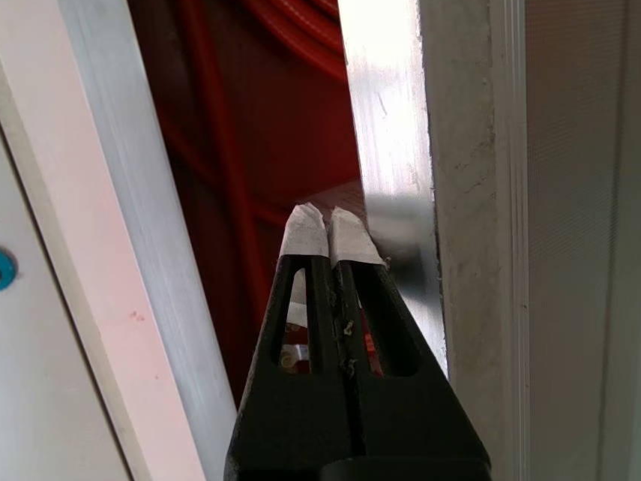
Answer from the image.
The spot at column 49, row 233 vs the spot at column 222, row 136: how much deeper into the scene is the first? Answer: Looks like 8.3 cm.
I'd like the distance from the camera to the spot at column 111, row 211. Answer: It's roughly 46.8 cm from the lens.
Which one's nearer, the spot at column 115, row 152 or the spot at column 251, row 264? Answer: The spot at column 115, row 152, by the look of it.
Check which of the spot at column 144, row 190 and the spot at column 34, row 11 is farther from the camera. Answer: My answer is the spot at column 34, row 11.
